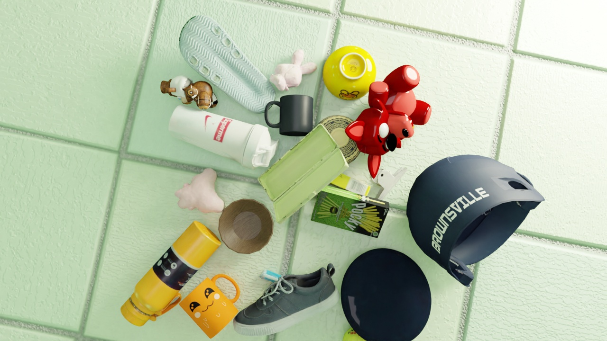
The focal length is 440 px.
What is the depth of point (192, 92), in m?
0.889
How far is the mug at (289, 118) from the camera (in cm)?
92.2
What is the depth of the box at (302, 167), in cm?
88.9
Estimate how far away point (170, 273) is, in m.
0.862
